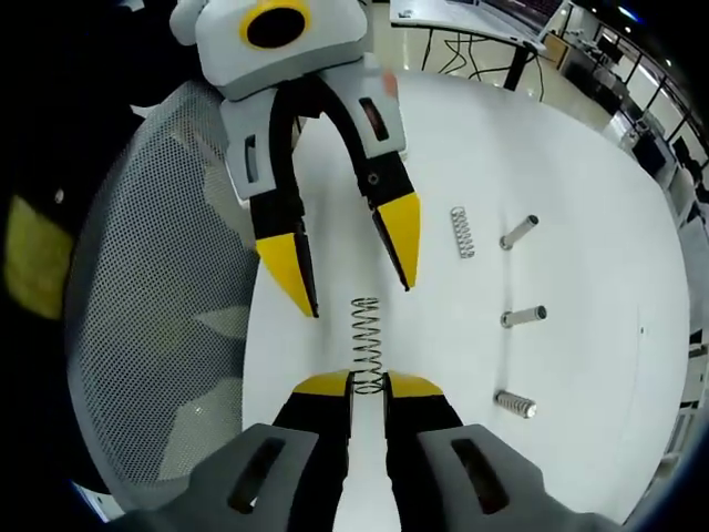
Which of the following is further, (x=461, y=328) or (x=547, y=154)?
(x=547, y=154)

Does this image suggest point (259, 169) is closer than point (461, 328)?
Yes

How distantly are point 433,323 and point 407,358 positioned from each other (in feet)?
0.130

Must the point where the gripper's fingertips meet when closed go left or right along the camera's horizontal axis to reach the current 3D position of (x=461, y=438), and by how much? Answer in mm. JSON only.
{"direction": "right", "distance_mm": 25}

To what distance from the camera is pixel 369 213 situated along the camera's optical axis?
23.6cm

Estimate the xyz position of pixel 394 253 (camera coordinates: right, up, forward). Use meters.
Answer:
(0.016, 0.008, 0.116)

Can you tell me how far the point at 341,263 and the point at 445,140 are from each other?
21.5 cm

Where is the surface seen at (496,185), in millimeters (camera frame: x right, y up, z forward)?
(163, 103, 239)

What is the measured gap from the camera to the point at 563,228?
218mm

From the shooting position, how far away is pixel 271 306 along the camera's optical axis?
21.4 centimetres

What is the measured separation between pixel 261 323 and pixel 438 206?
0.215 m

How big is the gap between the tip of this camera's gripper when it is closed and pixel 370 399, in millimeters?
78

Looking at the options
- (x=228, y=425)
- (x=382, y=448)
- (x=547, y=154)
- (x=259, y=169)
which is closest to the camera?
(x=259, y=169)

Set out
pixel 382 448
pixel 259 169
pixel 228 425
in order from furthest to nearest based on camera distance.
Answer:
pixel 228 425, pixel 382 448, pixel 259 169

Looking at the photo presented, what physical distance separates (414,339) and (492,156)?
0.254m

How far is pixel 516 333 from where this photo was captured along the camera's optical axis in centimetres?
19.0

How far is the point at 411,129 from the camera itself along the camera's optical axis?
0.890 feet

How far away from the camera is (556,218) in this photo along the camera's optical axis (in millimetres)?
222

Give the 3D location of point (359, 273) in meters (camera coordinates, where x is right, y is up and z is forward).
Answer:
(-0.003, -0.003, 0.218)

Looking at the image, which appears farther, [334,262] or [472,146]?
[472,146]

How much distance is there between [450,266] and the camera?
214 mm

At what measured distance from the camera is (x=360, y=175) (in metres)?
0.107

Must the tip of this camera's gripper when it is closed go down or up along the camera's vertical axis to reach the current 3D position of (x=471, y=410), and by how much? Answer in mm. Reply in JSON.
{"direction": "down", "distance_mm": 69}

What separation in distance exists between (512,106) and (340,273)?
43.7 cm

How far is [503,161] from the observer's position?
250 mm

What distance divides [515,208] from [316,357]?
0.271 m

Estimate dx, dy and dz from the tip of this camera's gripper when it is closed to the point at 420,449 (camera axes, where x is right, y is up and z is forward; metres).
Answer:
(0.012, 0.012, -0.076)
